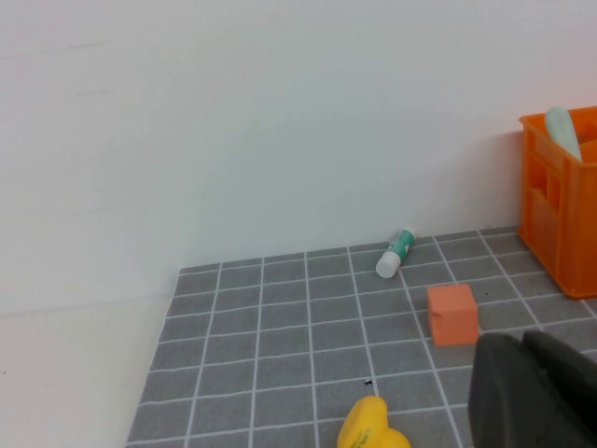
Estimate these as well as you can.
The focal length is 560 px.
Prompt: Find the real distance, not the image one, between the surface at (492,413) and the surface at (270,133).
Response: 525 mm

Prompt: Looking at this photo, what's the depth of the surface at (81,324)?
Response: 647 mm

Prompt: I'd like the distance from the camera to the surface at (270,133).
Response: 601 mm

